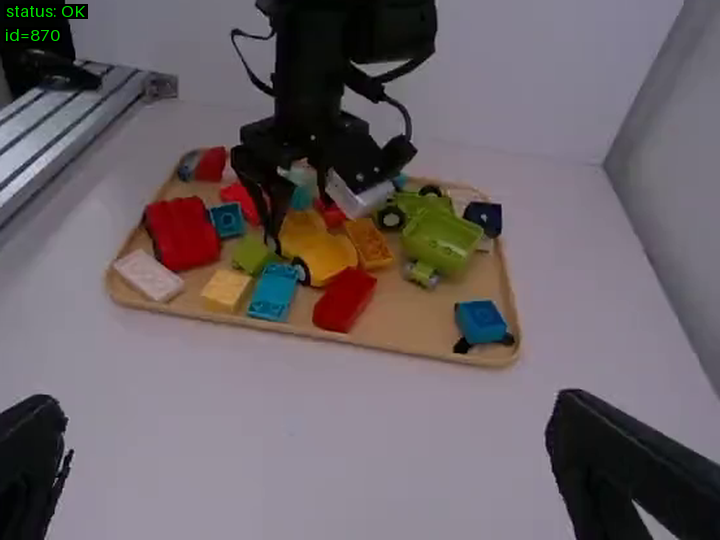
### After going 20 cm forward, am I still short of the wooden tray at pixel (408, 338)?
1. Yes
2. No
1

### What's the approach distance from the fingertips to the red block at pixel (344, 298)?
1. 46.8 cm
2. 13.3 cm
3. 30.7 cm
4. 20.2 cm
3

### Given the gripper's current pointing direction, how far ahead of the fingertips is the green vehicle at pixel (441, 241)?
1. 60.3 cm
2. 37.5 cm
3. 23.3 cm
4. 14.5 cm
2

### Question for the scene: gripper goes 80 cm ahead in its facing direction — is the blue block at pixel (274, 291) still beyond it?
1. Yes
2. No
2

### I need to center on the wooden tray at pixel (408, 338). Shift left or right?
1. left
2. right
2

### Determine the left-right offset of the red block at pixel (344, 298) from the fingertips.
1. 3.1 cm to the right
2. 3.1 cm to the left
1

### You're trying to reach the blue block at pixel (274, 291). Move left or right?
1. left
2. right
1

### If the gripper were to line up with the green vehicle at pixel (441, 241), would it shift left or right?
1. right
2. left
1

